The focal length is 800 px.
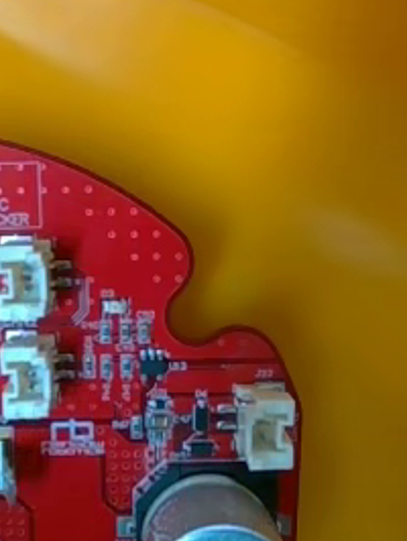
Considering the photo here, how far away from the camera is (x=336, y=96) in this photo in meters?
0.106

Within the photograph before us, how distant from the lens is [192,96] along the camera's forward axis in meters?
0.104

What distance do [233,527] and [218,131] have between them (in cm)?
4.9

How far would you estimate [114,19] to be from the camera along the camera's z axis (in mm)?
103

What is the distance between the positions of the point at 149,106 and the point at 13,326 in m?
0.033

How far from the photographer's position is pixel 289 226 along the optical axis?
0.105 m

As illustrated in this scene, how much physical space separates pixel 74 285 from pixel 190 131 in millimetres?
26

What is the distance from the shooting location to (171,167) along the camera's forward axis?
4.08 inches

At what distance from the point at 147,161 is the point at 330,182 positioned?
0.023 m

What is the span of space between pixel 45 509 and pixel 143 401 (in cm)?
1.8

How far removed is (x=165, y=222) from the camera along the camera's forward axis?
0.093 m

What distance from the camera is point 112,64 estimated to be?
103 mm

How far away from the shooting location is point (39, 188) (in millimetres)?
90

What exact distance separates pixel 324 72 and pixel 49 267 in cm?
4.3

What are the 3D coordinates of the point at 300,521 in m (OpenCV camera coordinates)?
(0.013, 0.033, 0.105)

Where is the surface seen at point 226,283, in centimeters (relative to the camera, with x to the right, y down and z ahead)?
(0.3, 0.2, 10.4)

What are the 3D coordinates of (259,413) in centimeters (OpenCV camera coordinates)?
(0.6, 1.6, 9.1)

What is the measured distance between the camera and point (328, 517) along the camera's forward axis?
0.106 metres
